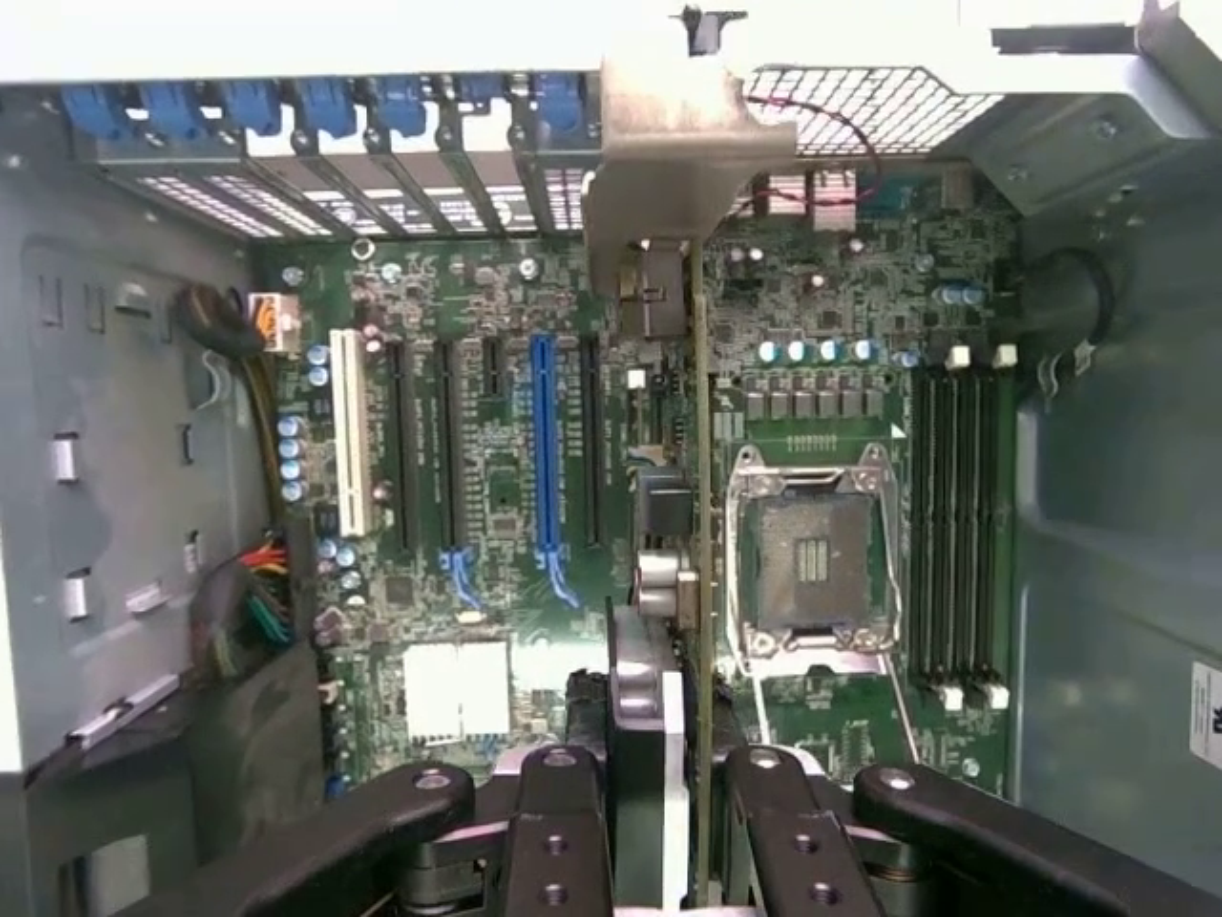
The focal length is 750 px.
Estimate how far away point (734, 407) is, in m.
0.326
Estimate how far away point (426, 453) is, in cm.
32.4
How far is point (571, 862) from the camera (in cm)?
7.9
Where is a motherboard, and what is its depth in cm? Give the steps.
Position in the image: (482, 428)
Endpoints: (283, 478), (1010, 485)
Apparent size = √((1010 - 283)² + (485 - 478)²) = 727 px
Real size ≈ 31.7 cm
Depth = focal length · real size / apparent size = 750 · 31.7 / 727 = 32.7 cm
